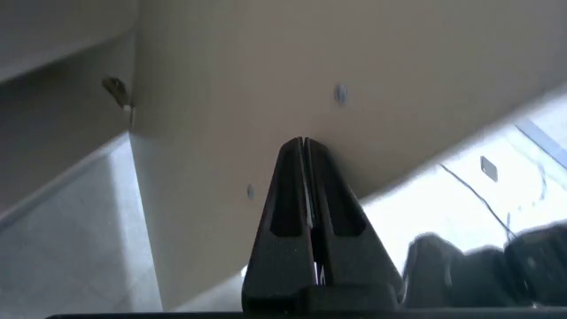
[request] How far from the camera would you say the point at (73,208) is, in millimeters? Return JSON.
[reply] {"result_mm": 586}
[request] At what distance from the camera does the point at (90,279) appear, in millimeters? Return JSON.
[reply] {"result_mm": 546}
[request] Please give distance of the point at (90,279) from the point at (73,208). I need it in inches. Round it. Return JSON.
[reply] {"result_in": 6}
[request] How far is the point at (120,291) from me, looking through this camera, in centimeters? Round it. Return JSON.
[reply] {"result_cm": 56}
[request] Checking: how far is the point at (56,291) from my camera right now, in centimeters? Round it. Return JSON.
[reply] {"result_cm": 51}
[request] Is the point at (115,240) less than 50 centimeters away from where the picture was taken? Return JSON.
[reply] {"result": false}
